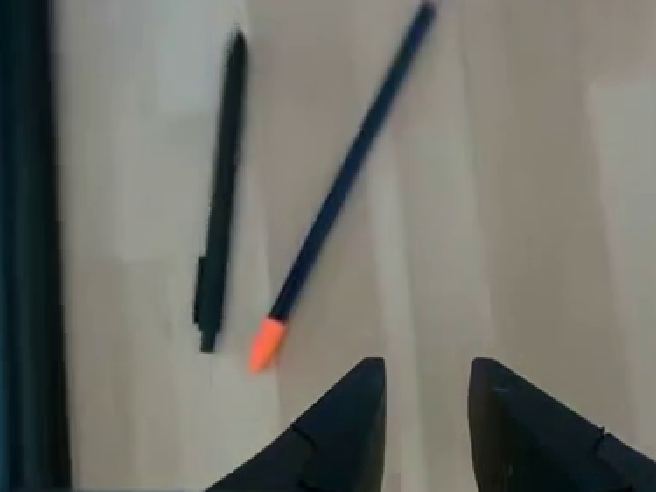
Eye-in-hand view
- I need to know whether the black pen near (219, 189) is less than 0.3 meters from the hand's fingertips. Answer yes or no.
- yes
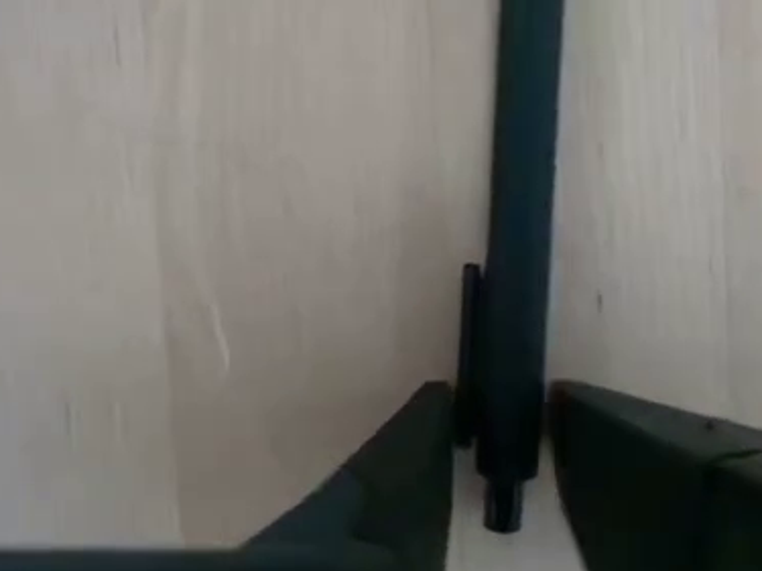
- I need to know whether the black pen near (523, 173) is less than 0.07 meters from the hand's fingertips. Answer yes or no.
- yes
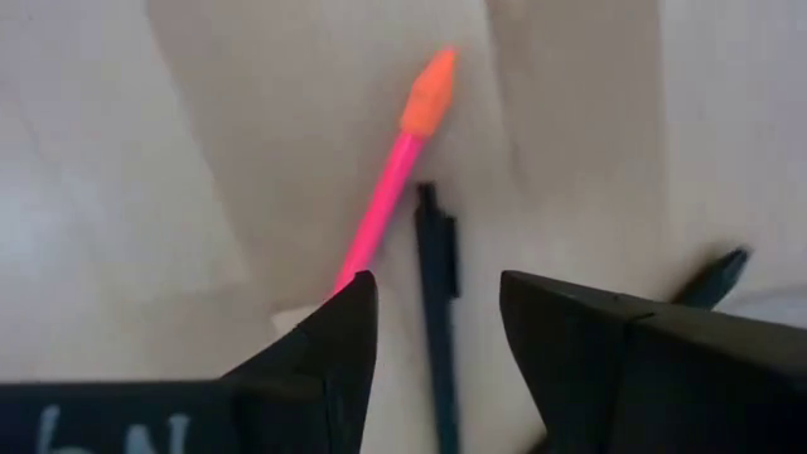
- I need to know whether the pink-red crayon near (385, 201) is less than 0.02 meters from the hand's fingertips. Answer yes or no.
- no
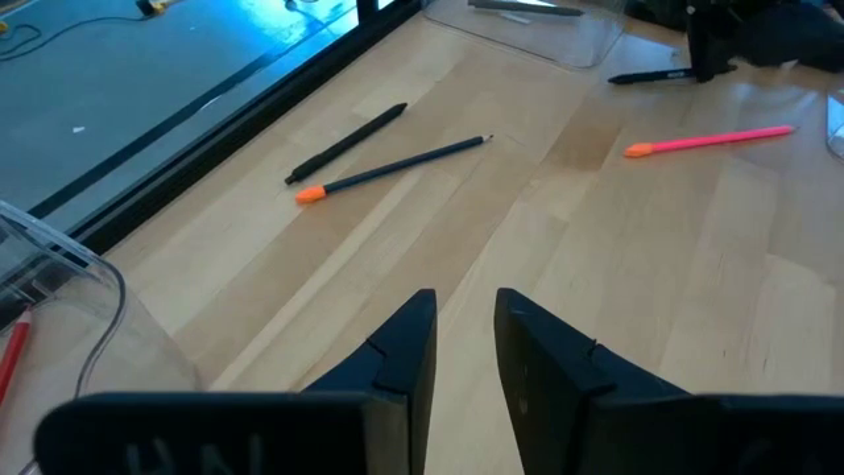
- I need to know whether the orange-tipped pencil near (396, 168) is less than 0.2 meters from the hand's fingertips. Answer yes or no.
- no
